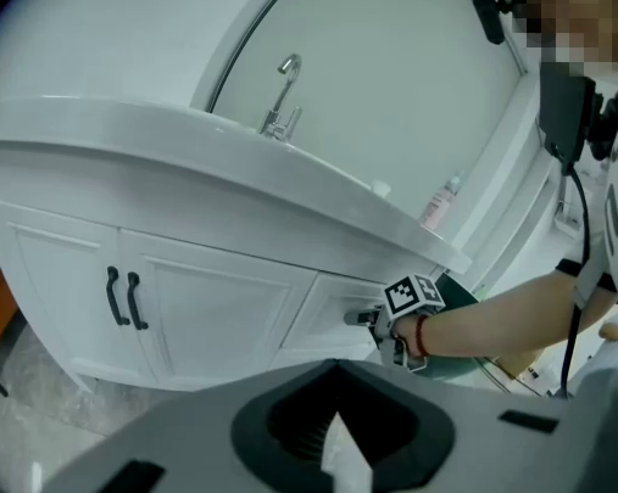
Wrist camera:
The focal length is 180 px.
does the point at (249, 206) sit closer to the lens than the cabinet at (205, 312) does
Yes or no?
yes
